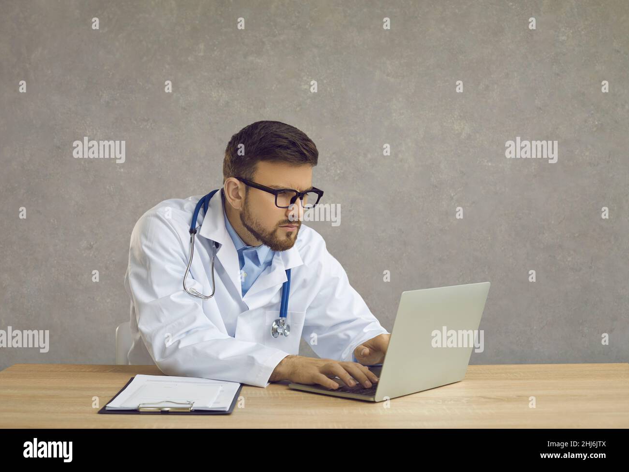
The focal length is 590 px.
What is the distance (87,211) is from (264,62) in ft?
4.21

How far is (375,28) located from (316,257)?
71.9 inches

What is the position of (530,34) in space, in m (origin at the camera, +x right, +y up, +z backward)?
(1.23, 1.14, -3.32)

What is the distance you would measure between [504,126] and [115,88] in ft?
7.15

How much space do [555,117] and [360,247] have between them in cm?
134

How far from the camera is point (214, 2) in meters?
3.24

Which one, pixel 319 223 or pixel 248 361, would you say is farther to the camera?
pixel 319 223

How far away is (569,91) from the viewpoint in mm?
3334

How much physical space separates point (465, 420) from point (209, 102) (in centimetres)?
257

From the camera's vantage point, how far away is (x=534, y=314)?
132 inches

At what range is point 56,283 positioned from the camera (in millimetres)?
3242

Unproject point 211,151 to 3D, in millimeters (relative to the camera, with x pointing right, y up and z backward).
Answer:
(-570, 468, -3260)

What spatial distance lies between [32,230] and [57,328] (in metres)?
0.56

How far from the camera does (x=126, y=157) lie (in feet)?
10.6

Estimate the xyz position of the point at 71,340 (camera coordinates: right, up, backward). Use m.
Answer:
(-1.35, -0.58, -3.26)

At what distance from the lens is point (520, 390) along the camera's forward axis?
134 cm

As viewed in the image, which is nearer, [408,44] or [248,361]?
[248,361]

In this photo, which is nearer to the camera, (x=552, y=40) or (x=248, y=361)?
(x=248, y=361)

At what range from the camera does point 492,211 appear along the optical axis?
3.33 metres

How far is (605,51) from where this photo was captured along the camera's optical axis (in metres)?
3.34

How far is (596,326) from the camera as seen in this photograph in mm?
3383
